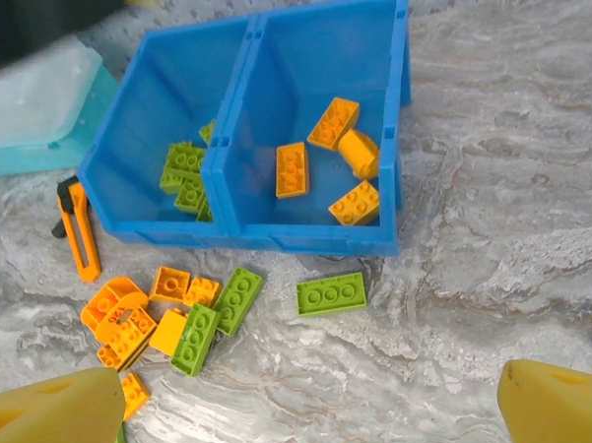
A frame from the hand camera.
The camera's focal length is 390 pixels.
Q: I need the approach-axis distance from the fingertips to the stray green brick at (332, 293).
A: 9.1 inches
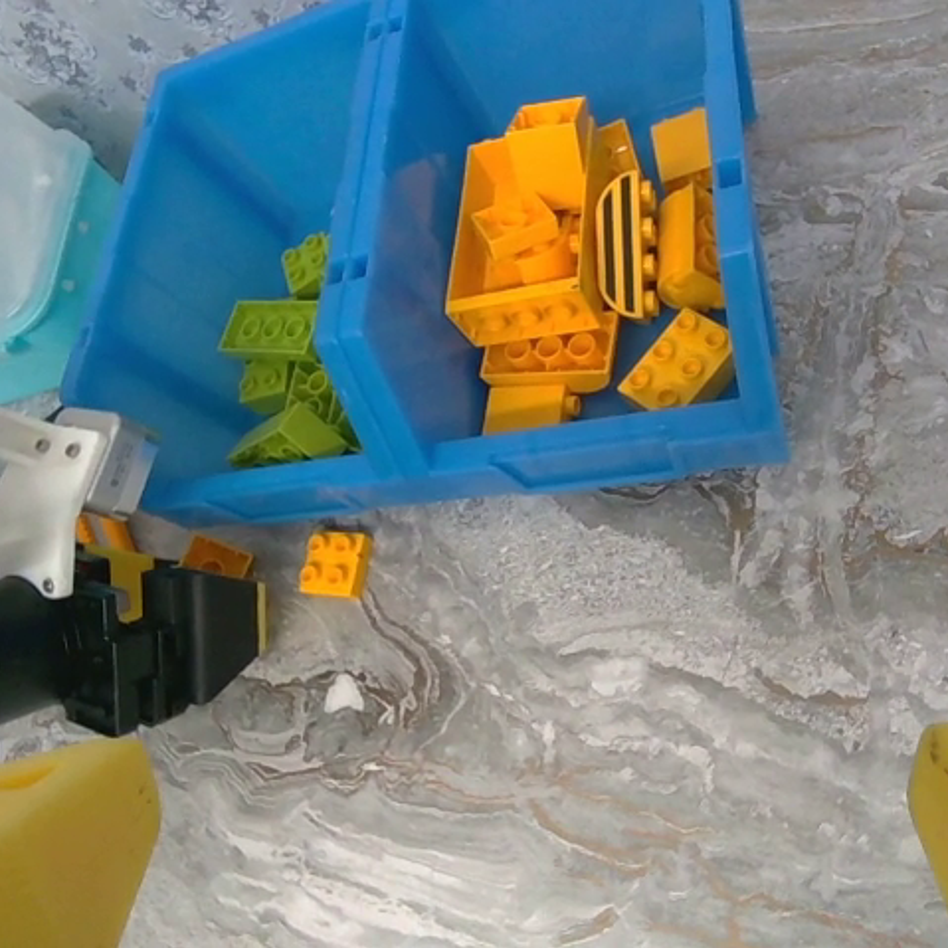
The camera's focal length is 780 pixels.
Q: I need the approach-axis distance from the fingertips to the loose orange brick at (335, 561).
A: 10.2 inches
